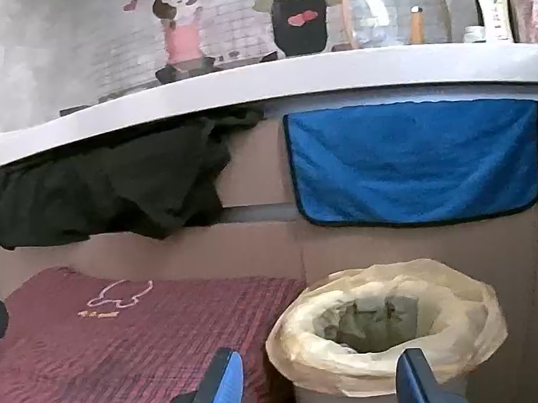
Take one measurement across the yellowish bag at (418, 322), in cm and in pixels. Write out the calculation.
Actual size: about 28.6 cm
Opposite edges: (266, 350), (500, 308)
Size in pixels = sqrt((500 - 266)^2 + (350 - 308)^2) = 238 px
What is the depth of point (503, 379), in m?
0.637
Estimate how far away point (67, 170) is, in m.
0.674
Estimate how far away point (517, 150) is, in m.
0.505
